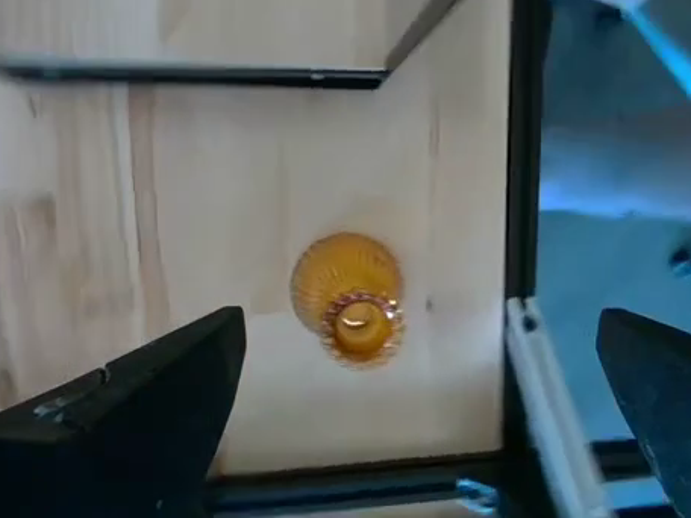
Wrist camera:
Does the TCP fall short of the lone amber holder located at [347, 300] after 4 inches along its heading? yes
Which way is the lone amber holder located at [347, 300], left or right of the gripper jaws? left
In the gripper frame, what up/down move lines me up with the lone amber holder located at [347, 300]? 2.4 inches down
